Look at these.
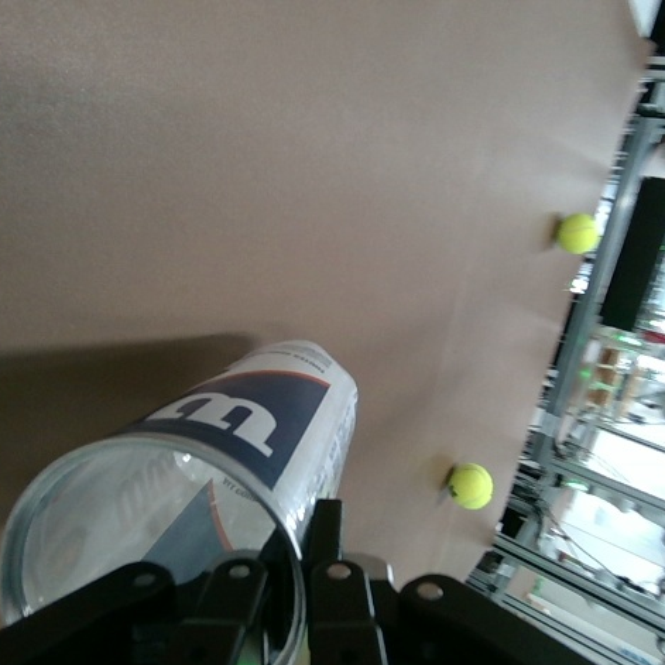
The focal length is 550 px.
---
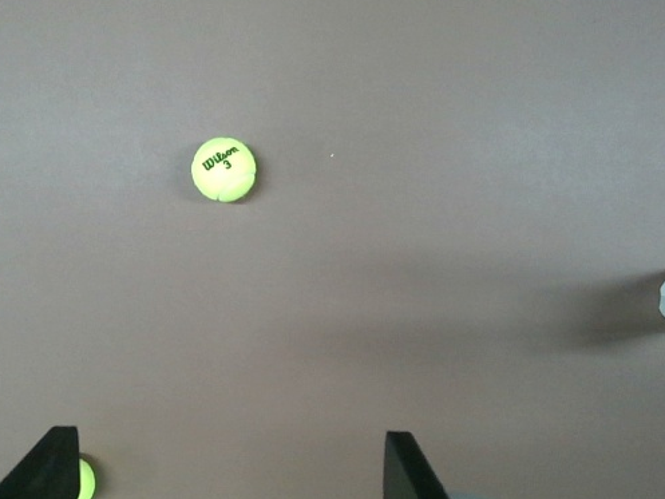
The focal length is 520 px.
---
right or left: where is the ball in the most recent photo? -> left
